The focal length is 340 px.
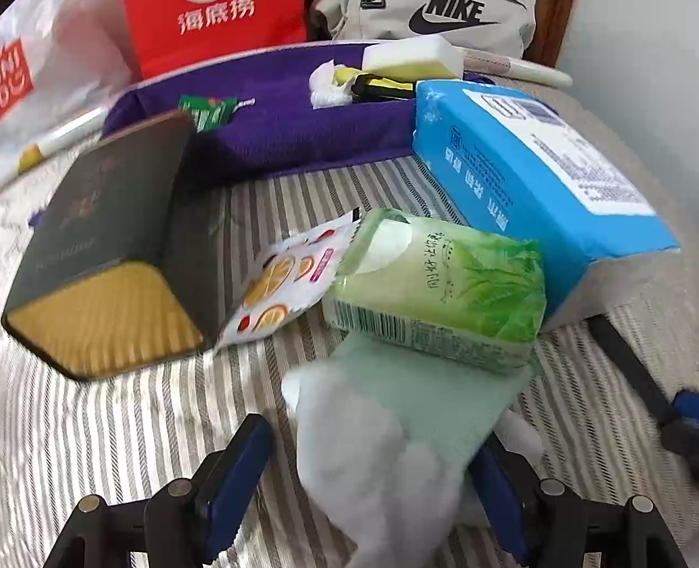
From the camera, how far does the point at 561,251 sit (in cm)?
10.7

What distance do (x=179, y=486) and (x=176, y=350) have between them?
0.070m

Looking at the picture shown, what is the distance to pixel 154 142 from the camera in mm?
128

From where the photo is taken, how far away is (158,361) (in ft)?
0.420

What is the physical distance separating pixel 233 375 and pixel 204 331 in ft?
0.072

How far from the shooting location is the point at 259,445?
9.8 cm

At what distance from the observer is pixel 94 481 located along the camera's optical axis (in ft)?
0.313

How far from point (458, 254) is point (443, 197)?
10.0 centimetres

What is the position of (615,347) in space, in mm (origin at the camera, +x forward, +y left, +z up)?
(136, -141, -28)

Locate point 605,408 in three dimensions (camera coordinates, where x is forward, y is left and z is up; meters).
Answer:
(0.119, -0.123, -0.055)

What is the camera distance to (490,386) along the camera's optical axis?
0.327 ft

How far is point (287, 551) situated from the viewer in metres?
0.089

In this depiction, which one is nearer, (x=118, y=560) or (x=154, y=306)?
(x=118, y=560)

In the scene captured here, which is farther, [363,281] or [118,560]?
[363,281]

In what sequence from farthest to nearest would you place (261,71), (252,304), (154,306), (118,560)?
(261,71) > (252,304) > (154,306) > (118,560)

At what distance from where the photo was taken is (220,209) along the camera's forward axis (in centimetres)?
18.9

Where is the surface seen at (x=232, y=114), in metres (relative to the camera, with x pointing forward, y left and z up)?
(0.262, 0.104, 0.154)

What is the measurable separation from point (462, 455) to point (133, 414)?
5.17 inches

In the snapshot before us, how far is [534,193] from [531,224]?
1.3 centimetres

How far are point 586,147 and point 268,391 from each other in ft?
0.674

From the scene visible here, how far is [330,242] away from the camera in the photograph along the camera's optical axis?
4.90 inches

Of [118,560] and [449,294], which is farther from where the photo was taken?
[449,294]

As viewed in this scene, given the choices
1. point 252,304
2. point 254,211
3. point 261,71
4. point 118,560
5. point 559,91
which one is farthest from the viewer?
point 559,91
